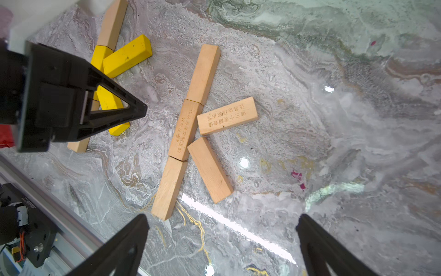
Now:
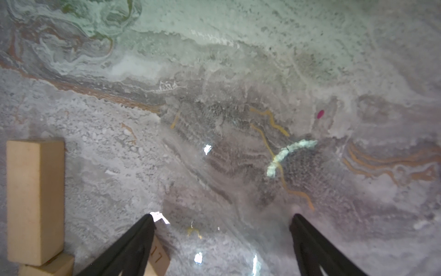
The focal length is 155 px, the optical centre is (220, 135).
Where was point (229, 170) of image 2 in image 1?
[310, 70]
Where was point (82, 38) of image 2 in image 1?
[243, 5]
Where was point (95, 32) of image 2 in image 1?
[250, 2]
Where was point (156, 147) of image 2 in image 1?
[269, 57]
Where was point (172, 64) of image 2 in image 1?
[288, 16]
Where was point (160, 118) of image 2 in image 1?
[275, 42]
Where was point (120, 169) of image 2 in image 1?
[246, 66]
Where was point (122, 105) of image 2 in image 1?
[256, 35]
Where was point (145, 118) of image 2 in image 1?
[267, 42]
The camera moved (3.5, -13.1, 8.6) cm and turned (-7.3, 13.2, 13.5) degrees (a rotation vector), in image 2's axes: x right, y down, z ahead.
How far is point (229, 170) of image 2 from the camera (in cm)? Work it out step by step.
Match in image 1: (310, 70)
Lens distortion: small, but non-square pixels can throw off triangulation
Depth by eye ~ 9.9 cm
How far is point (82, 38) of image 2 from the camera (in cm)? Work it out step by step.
Match in image 1: (243, 5)
Lens distortion: small, but non-square pixels can throw off triangulation
Depth by eye ~ 10.4 cm
